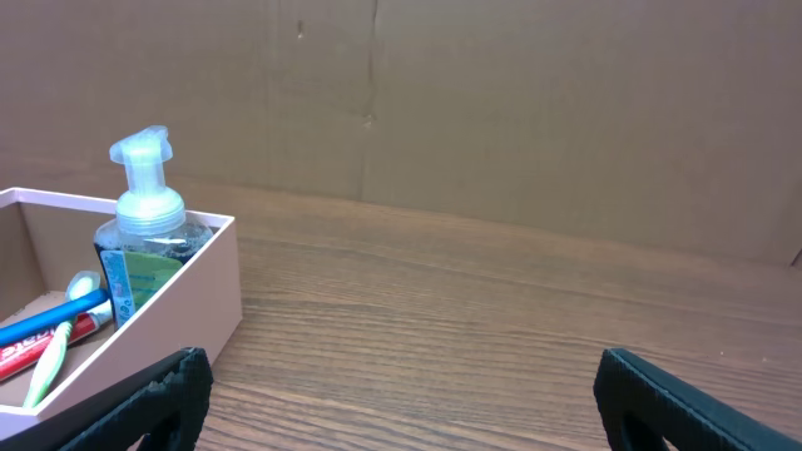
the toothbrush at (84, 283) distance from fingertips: 0.353 metres.
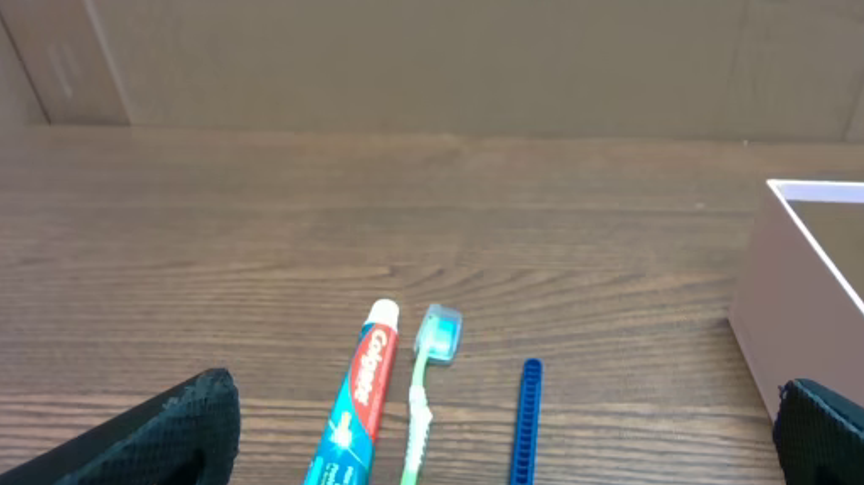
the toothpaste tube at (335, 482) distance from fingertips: 0.190 metres.
